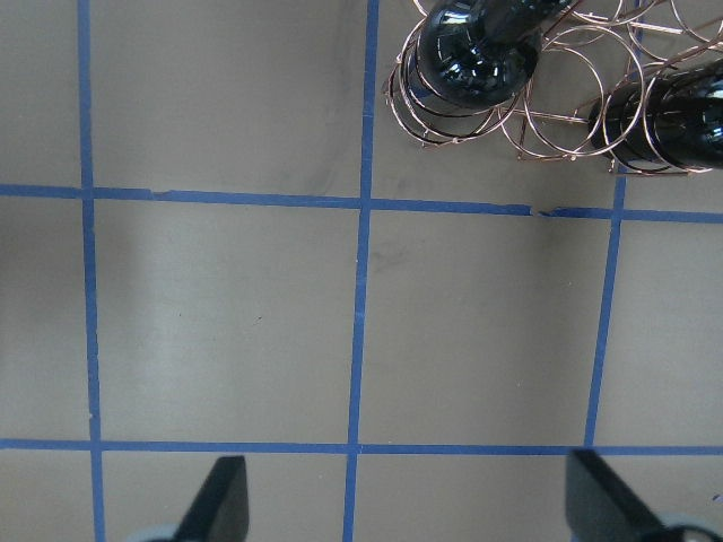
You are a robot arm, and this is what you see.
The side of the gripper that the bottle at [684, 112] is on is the right.
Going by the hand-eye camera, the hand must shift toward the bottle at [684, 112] up.
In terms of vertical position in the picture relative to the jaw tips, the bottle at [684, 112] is further up.
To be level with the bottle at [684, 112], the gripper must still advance 18.8 centimeters.
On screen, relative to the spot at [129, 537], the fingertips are higher.
